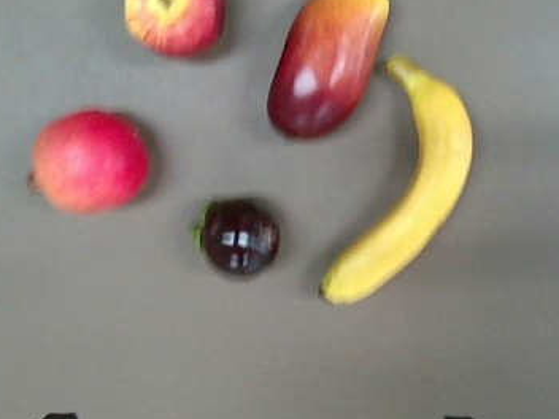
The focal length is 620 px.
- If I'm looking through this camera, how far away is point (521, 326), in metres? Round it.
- 0.49 m.
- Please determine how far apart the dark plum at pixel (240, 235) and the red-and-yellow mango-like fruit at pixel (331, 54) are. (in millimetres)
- 141 mm.
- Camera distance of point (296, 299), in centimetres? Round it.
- 50 cm.
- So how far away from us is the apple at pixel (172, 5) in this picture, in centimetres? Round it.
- 41 cm.
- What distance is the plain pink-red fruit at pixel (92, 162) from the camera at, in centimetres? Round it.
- 43 cm.
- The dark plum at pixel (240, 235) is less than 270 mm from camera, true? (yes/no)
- No.
